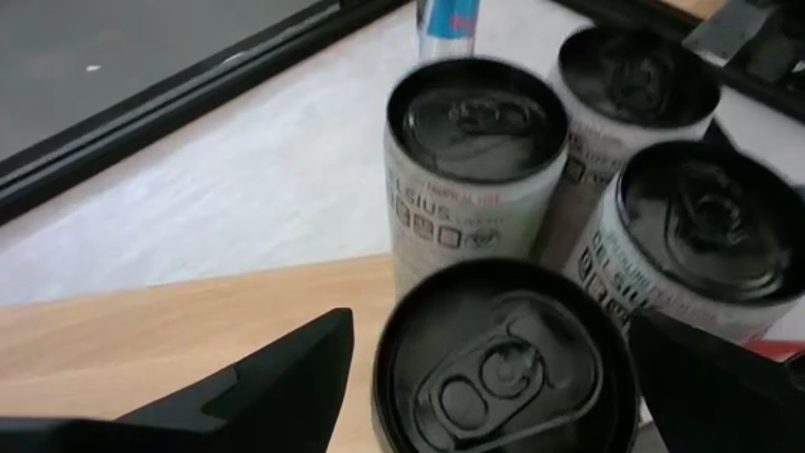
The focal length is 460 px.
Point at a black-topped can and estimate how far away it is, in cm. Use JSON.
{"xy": [506, 398], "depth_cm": 9.2}
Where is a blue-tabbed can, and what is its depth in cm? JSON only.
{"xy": [459, 13], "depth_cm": 36.5}
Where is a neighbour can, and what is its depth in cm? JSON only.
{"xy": [478, 120], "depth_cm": 13.4}
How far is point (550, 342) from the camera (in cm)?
9.9
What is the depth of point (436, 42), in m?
0.39
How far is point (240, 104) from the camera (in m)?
0.42
